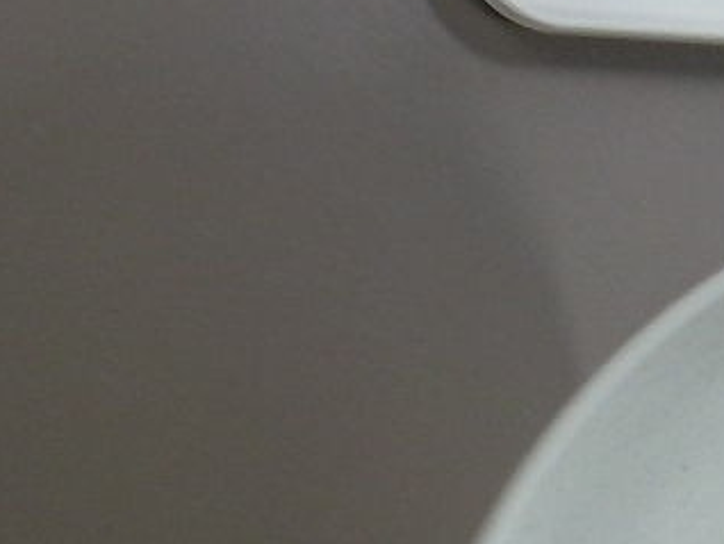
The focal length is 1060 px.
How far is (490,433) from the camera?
0.982 feet

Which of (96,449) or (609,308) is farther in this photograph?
(609,308)

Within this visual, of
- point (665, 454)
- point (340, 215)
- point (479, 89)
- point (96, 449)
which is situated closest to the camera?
point (665, 454)

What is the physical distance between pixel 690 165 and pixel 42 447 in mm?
213

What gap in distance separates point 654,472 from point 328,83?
15.0 centimetres

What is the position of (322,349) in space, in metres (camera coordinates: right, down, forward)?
(-0.011, 0.021, 0.283)

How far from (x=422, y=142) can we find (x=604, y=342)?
8.1 centimetres

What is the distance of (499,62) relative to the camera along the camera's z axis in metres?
0.31

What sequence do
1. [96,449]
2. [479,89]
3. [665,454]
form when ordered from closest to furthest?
[665,454] < [96,449] < [479,89]

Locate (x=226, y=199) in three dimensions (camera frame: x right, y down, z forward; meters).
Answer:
(-0.036, -0.019, 0.278)

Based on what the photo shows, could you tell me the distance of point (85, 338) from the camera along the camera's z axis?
0.26m

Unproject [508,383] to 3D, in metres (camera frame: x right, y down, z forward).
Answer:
(0.042, 0.032, 0.303)

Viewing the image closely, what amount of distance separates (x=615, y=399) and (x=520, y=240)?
0.426 feet

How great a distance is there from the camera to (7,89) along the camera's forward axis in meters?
0.26

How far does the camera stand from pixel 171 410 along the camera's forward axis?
0.872ft

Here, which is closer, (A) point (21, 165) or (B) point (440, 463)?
(A) point (21, 165)

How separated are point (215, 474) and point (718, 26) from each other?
0.21 m

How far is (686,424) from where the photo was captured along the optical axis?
0.19 metres

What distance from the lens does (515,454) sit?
11.86 inches

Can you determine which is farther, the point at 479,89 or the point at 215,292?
the point at 479,89

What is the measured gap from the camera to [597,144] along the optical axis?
12.77 inches

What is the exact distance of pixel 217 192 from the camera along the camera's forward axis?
0.909ft

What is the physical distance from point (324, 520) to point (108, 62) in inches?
5.16
